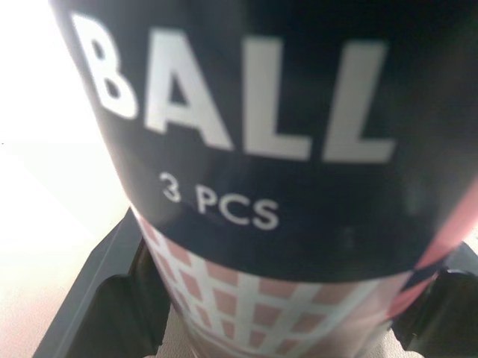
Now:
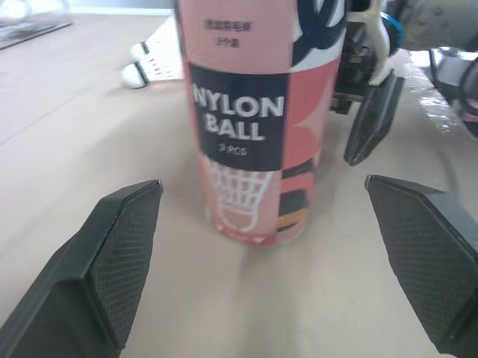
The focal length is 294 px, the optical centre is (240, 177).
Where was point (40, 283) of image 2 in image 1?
on the gripper
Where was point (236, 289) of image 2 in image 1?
out of view
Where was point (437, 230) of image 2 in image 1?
on the gripper
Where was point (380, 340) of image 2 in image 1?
out of view
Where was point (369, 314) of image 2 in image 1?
out of view
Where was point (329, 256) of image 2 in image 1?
out of view
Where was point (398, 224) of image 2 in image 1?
on the gripper
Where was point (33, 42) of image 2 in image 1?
out of view
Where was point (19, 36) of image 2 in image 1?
out of view
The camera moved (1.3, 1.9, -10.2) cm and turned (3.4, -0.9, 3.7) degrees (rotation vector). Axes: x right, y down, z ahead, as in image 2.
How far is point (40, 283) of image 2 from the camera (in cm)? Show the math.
Same point in image 1: it moves with the camera, so can't triangulate
Depth ~ 5.5 cm
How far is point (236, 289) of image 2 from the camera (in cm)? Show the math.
Same point in image 1: out of view, so can't triangulate
Depth ~ 13.5 cm
